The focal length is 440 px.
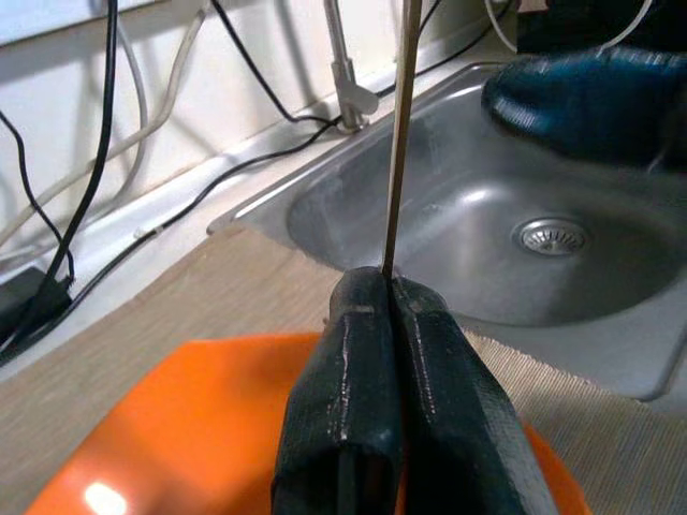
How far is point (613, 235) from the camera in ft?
1.922

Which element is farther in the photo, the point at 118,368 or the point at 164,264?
the point at 164,264

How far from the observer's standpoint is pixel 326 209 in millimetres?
519

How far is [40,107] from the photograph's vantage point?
385 millimetres

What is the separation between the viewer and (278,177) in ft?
1.708

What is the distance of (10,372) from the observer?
34.1 centimetres

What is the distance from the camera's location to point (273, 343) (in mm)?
219

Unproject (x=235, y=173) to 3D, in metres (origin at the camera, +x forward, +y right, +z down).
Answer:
(0.535, -0.139, -0.106)

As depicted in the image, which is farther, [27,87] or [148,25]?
[148,25]

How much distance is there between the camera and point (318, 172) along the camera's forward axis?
51.4 cm

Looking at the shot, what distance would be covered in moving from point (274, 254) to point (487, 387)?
0.329 metres

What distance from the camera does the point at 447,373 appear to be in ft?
0.211

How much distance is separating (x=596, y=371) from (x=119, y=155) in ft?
1.484

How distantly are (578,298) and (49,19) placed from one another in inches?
23.70

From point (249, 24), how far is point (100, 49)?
172mm

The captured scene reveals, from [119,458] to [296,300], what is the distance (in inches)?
6.35

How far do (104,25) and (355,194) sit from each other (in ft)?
1.021

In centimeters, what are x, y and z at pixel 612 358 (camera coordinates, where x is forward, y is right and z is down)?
(23.9, 14.6, 5.5)

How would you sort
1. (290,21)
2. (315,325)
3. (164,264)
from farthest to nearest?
1. (290,21)
2. (164,264)
3. (315,325)

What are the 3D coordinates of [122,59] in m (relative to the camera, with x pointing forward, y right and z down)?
(0.415, -0.217, -0.192)

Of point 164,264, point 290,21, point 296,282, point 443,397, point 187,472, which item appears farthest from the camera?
point 290,21

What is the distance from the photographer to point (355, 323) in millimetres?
72

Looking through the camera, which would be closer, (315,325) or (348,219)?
(315,325)
